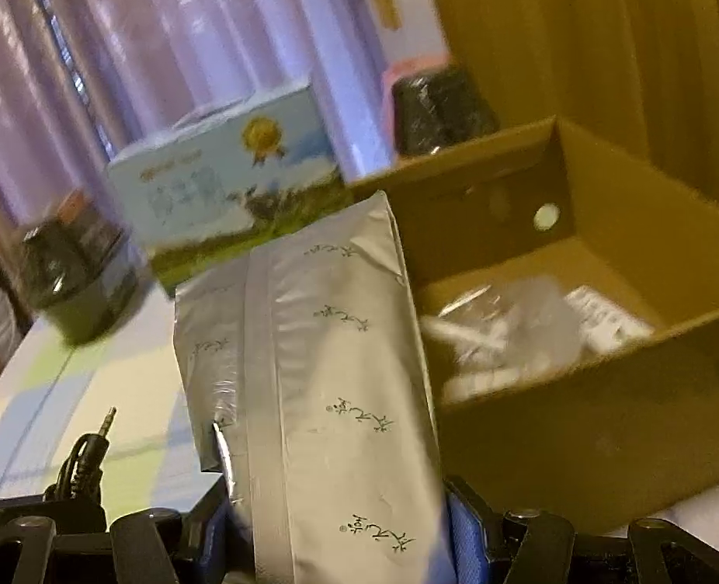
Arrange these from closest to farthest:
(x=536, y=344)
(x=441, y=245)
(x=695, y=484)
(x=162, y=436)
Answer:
(x=695, y=484)
(x=536, y=344)
(x=162, y=436)
(x=441, y=245)

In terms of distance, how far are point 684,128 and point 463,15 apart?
1.440ft

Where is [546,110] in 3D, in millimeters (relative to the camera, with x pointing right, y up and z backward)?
(288, 283, -839)

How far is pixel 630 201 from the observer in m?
0.424

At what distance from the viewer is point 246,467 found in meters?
0.118

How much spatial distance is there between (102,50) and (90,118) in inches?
7.99

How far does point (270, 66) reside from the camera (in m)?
1.516

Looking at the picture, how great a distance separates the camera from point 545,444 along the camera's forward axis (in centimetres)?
25.0

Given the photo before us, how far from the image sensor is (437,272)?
1.886ft

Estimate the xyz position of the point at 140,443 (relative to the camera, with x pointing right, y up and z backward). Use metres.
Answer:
(-0.207, -0.141, -0.511)

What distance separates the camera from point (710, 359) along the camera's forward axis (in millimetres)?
239

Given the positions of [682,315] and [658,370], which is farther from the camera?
[682,315]

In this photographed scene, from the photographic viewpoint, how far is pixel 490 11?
29.96 inches

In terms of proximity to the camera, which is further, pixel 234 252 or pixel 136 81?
pixel 136 81

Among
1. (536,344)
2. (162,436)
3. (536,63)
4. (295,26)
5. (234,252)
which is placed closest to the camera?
(536,344)

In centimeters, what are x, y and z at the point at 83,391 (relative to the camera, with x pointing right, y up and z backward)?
(-32.7, -11.3, -63.0)

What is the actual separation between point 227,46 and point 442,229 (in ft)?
3.925

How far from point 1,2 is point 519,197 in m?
1.577

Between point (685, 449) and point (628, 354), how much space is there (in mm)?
87

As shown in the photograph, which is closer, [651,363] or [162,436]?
[651,363]

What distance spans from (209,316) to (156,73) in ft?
5.160

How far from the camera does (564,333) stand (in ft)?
1.248

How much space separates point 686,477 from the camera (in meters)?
0.279
